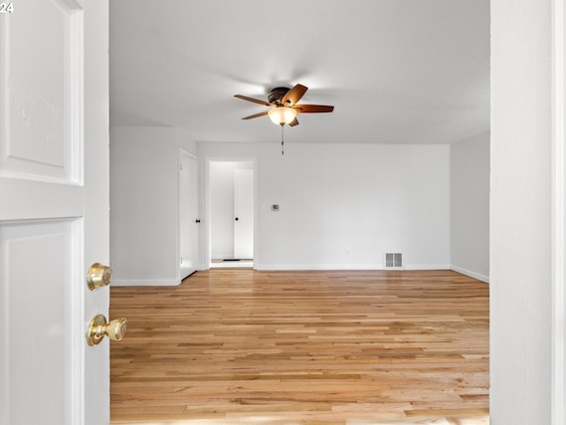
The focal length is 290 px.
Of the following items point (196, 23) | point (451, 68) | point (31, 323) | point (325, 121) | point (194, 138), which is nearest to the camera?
point (31, 323)

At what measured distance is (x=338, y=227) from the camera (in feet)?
17.8

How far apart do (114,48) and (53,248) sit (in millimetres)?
2285

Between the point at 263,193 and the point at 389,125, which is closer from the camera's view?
the point at 389,125

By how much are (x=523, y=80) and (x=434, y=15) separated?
1512mm

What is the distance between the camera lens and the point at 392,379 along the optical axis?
6.10 feet

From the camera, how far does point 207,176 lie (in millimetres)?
5251

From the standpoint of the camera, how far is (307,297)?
3.75 m

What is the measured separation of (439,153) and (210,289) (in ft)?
15.3

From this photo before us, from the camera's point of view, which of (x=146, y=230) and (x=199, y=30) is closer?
(x=199, y=30)

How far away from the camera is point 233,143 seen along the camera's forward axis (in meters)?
5.25

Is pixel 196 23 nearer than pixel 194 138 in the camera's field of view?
Yes

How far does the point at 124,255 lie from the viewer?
4369 millimetres

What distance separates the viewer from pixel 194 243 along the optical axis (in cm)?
505

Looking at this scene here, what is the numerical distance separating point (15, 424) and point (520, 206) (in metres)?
1.03

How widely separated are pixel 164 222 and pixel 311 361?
3.15m

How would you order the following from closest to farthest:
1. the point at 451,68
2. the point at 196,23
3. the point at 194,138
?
1. the point at 196,23
2. the point at 451,68
3. the point at 194,138

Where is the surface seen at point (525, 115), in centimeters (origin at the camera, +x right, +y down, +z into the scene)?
(55, -22, 66)

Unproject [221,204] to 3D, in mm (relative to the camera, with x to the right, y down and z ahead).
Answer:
(-1400, -180, 6674)

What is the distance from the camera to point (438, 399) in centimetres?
166

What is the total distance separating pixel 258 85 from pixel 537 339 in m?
2.74

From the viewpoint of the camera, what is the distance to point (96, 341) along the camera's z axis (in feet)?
1.99

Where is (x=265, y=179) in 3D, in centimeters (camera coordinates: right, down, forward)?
(-32, -60, 534)
